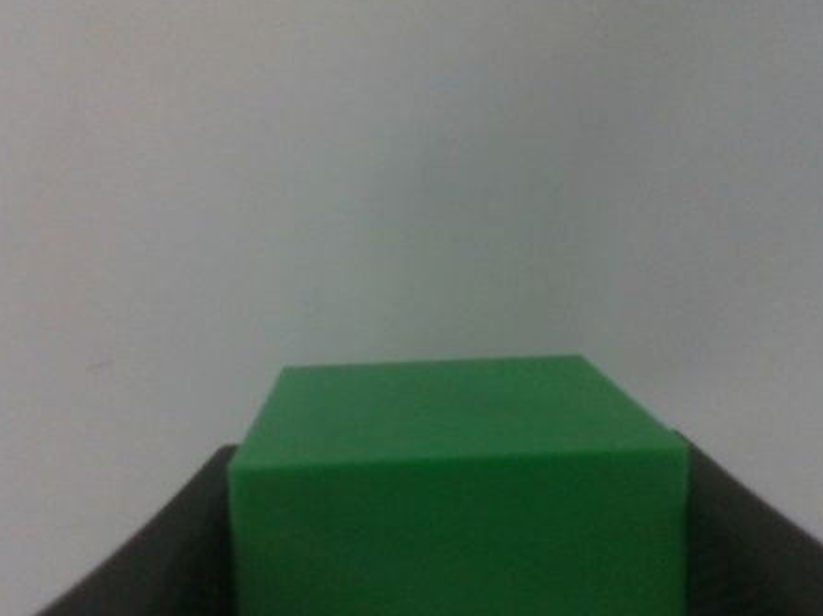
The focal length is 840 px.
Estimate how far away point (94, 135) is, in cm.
16.7
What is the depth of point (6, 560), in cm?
17.0
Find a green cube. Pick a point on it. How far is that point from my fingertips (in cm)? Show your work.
Where the fingertips would meet: at (456, 515), depth ≈ 11.9 cm
Green cube: at (460, 488), depth ≈ 10.2 cm
Ahead = object depth − fingertip depth = 10.2 − 11.9 = -1.7 cm
Right of the fingertips ≈ 0.0 cm
Down from the fingertips ≈ -0.8 cm
Total distance = √(ahead² + right² + down²) = √((-1.7)² + 0.0² + (-0.8)²) = 1.9 cm
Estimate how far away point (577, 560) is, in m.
0.103
